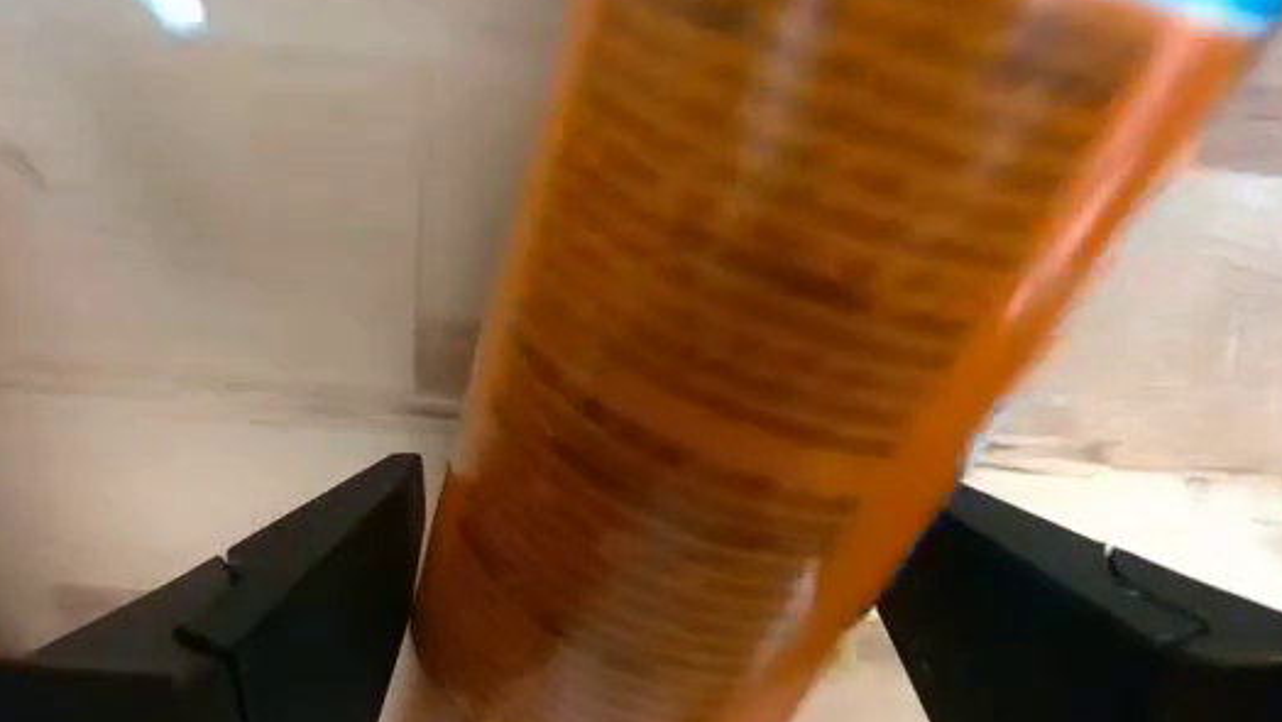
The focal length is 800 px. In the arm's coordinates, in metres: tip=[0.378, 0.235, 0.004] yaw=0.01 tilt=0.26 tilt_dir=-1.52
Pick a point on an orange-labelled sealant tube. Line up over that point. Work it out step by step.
Orange-labelled sealant tube: at (886, 99)
Spot straight below the gripper: (652, 482)
Error right in the image ≈ 0.012 m
Error up in the image ≈ 0.060 m
Image right, in the arm's axes = (cos(yaw), sin(yaw)) = (cos(0.01), sin(0.01)) = (1.000, 0.010)
Image up, in the arm's axes = (-sin(yaw), cos(yaw)) = (-0.010, 1.000)
Move = error right × image right + error up × image up = 0.012 × (1.000, 0.010) + 0.060 × (-0.010, 1.000) = (0.011, 0.060) m
Target = tip + move = (0.378, 0.235) + (0.011, 0.060) = (0.389, 0.295) m
Length of the move = √(0.011² + 0.060²) = 0.061 m
Lined up before the move (within 0.02 m)? 0.061 ≥ 0.02, so no
